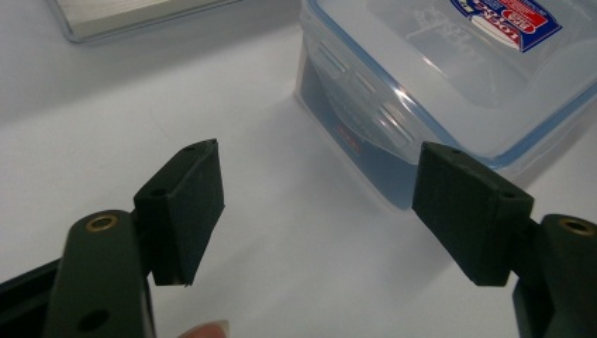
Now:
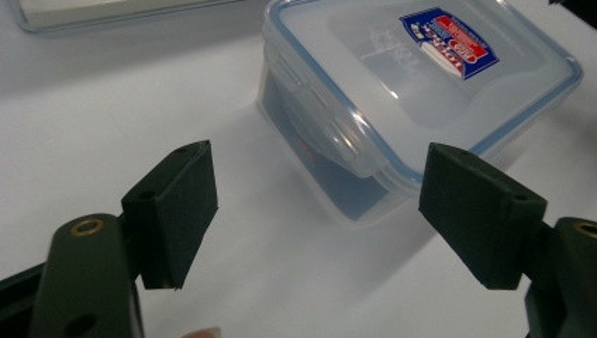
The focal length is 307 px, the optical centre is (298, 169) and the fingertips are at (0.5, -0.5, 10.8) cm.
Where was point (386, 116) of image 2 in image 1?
[439, 99]
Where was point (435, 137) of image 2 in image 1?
[494, 118]
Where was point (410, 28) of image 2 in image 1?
[457, 2]
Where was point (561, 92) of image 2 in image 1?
out of view
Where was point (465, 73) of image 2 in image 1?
[523, 45]
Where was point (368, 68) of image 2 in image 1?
[414, 47]
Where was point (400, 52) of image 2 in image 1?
[448, 28]
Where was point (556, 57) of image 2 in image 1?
out of view
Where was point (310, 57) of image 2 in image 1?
[353, 41]
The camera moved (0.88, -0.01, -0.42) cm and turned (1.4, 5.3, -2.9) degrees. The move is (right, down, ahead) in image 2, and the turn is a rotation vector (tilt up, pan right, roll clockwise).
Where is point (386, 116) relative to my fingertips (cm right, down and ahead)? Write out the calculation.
Same point in image 1: (439, 99)
Lens distortion: small
Corrected for the turn = (439, 99) rotated by (-1.4, -5.3, 2.9) degrees = (408, 115)
Parallax in x = 408 − 386 = 22 px
Pixels from centre = 408 − 298 = 110 px
Depth = (focal length × move right − pixels from centre × move ahead) ÷ parallax = (307 × 0.88 − 110 × (-0.42)) ÷ 22 = (270.16 − (-46.2)) ÷ 22 = 316.36 ÷ 22 = 14.4 cm
Right of the camera = (x − centre x) × depth ÷ focal length = (386 − 298) × 14.4 ÷ 307 = 4.1 cm
Down from the camera = (y − centre y) × depth ÷ focal length = (116 − 169) × 14.4 ÷ 307 = -2.5 cm
From the fingertips = (right, down, depth) − fingertips = (4.1, -2.5, 14.4) − (0.5, -0.5, 10.8) = (3.6, -2.0, 3.6) cm
Between the fingers? no
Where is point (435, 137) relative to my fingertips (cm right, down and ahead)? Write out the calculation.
Same point in image 1: (494, 118)
Lens distortion: small
Corrected for the turn = (494, 118) rotated by (-1.4, -5.3, 2.9) degrees = (458, 137)
Parallax in x = 458 − 435 = 23 px
Pixels from centre = 458 − 298 = 160 px
Depth = (focal length × move right − pixels from centre × move ahead) ÷ parallax = (307 × 0.88 − 160 × (-0.42)) ÷ 23 = (270.16 − (-67.2)) ÷ 23 = 337.36 ÷ 23 = 14.7 cm
Right of the camera = (x − centre x) × depth ÷ focal length = (435 − 298) × 14.7 ÷ 307 = 6.6 cm
Down from the camera = (y − centre y) × depth ÷ focal length = (137 − 169) × 14.7 ÷ 307 = -1.5 cm
From the fingertips = (right, down, depth) − fingertips = (6.6, -1.5, 14.7) − (0.5, -0.5, 10.8) = (6.1, -1.0, 3.9) cm
Between the fingers? no
